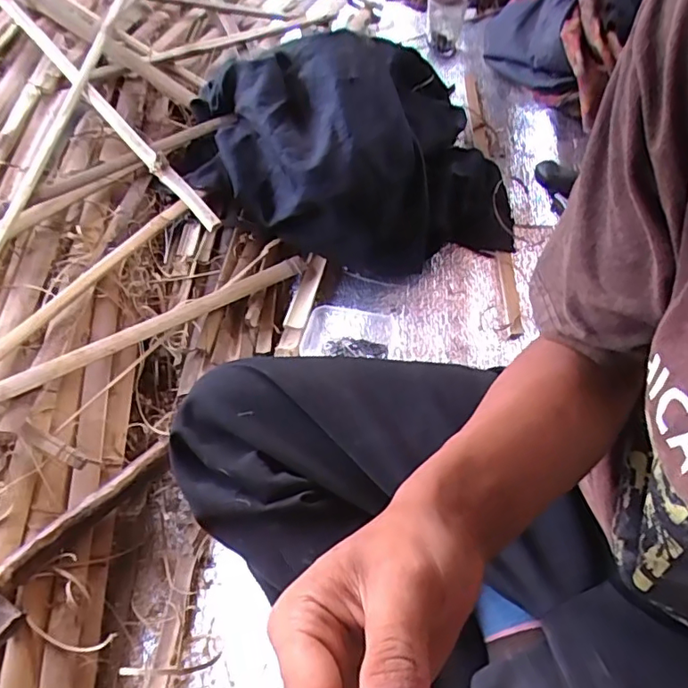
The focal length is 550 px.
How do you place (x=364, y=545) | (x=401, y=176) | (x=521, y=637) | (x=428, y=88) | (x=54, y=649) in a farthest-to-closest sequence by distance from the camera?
(x=428, y=88) → (x=401, y=176) → (x=54, y=649) → (x=521, y=637) → (x=364, y=545)

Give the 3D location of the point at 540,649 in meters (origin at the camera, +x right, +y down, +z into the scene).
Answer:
(0.156, 0.243, 0.436)

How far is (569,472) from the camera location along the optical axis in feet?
1.090

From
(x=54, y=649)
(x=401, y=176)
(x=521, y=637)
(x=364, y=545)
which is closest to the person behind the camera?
(x=364, y=545)

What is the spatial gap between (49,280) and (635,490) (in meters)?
0.625

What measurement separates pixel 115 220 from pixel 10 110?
27.0 centimetres

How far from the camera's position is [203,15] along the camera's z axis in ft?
3.023

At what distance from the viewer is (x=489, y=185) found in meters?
0.750

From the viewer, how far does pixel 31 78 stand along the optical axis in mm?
764

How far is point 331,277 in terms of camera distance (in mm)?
728

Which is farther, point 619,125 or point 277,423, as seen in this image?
point 277,423

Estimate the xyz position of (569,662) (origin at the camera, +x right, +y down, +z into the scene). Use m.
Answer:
(0.156, 0.220, 0.379)

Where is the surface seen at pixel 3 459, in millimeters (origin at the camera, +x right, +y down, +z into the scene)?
(-344, 116, 553)

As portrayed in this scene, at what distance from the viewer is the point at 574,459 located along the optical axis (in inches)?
13.21

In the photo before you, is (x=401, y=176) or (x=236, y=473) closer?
(x=236, y=473)

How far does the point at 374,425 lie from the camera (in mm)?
485

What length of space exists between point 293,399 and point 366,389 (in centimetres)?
7.0

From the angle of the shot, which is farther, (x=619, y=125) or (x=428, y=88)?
(x=428, y=88)

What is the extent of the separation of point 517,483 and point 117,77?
779mm

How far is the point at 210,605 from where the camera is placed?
554 millimetres

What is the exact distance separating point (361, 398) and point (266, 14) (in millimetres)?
763

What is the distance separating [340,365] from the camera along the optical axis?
530 mm

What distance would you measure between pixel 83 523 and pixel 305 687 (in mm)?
439
